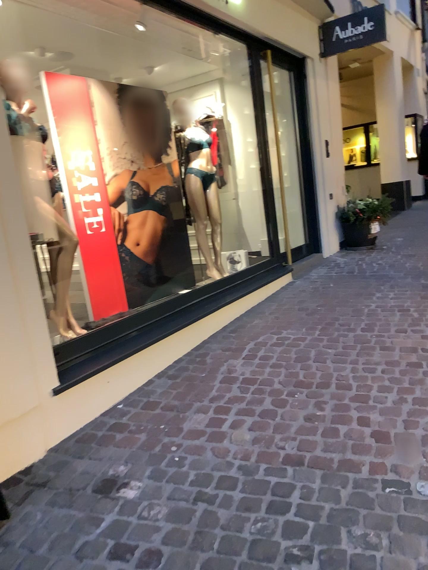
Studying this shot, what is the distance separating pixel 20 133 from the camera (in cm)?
264

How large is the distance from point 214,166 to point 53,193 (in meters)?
1.87

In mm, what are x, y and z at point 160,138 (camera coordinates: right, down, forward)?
(-465, -1246, 4199)

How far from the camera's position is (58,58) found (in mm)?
4246

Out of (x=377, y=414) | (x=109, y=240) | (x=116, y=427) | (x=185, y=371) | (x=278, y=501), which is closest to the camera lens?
(x=278, y=501)

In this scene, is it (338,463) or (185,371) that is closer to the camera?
(338,463)

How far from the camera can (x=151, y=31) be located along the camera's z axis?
13.0 ft

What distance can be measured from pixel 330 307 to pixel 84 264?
195cm

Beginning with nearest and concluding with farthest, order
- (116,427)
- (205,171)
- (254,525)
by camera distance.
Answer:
1. (254,525)
2. (116,427)
3. (205,171)

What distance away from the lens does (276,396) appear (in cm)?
251

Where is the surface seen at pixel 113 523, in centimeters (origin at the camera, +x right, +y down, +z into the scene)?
(-36, 88, 170)

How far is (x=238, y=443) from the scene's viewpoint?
2.13 m

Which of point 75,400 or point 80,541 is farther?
point 75,400

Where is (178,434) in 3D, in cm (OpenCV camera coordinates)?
(-17, 74, 227)

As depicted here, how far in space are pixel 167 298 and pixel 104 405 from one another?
153 cm

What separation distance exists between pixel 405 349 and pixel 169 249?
7.34ft

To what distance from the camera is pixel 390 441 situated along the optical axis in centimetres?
201

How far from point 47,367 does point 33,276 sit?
1.46 ft

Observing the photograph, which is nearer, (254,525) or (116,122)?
(254,525)

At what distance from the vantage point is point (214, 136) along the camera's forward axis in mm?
4609

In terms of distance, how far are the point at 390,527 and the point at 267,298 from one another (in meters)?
2.76

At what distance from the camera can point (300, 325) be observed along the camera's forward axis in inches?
138

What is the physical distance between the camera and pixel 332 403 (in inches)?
93.3
